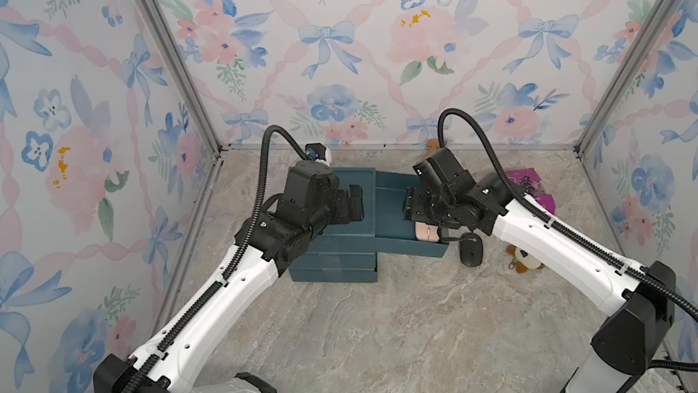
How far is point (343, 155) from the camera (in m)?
1.218
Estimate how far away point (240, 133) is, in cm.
123.7
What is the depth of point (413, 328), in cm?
87.8
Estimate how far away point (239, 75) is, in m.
1.072
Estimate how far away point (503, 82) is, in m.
1.096
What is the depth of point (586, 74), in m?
1.070
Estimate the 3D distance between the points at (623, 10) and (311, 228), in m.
0.920
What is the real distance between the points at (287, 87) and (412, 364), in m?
0.801
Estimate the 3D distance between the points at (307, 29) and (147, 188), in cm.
55.1
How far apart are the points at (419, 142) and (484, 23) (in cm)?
41.6
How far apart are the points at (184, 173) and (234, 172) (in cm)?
14.0
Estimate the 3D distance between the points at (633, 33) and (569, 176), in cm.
41.2
